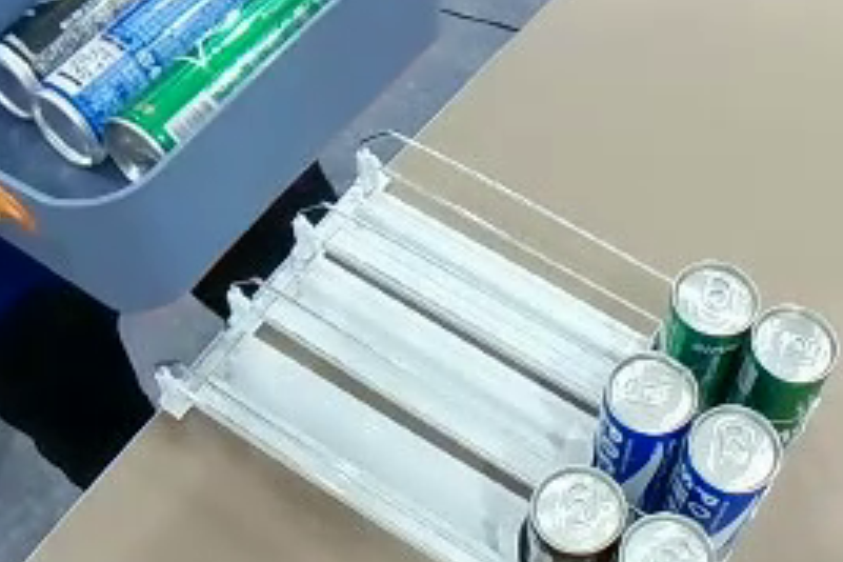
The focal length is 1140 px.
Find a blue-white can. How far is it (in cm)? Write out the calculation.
Pixel: (651, 389)
Opposite edges: (600, 406), (677, 443)
Apparent size = sqrt((677 - 600)^2 + (443 - 406)^2) = 85 px
Real size: about 4.6 cm
Depth = focal length * real size / apparent size = 1140 * 4.6 / 85 = 61.7 cm
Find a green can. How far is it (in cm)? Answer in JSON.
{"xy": [197, 83], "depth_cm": 58.5}
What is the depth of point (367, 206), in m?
0.838
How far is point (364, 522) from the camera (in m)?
0.732
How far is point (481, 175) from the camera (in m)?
0.858
